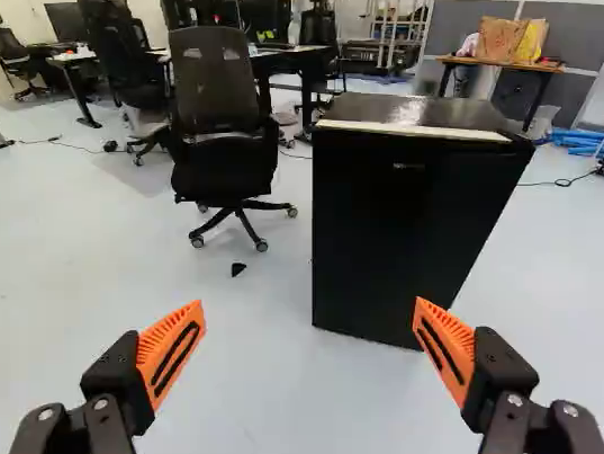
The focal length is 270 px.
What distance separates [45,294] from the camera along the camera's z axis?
126.0 cm

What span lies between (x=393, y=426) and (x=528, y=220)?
156.4 cm

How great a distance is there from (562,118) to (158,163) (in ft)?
12.821

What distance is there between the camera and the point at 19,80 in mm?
5206

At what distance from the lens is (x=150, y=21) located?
17.509ft

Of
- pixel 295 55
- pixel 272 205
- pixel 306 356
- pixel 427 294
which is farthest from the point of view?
pixel 295 55

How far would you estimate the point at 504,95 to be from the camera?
2.803m

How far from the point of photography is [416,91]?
3434mm

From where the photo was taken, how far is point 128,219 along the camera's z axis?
1.768m

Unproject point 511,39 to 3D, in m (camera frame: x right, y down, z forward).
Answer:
(1.717, -1.530, 2.220)

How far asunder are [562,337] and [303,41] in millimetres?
2937

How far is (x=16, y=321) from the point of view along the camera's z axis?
1136 mm

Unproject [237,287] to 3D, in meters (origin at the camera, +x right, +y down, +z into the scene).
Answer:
(-0.304, 0.292, 1.263)

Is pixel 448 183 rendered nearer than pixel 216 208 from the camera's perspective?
Yes

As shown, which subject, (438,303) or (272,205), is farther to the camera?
(272,205)

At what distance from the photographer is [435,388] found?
0.866 m

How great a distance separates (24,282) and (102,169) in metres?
1.389
